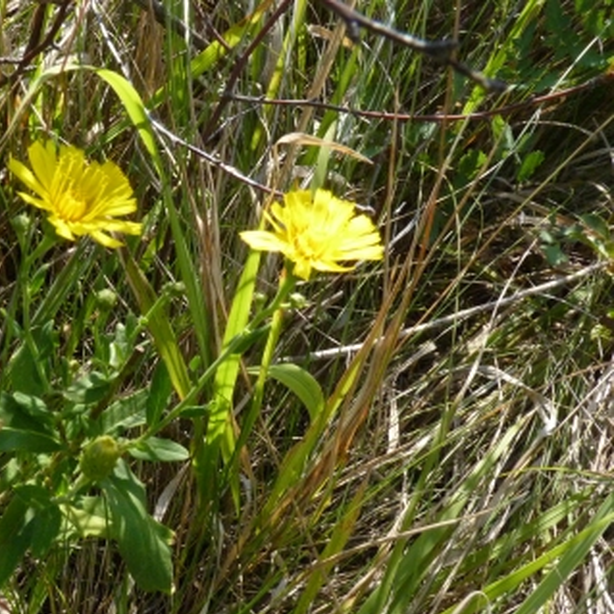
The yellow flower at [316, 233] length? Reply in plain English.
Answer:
The overall length of the yellow flower at [316, 233] works out to 1.6 inches.
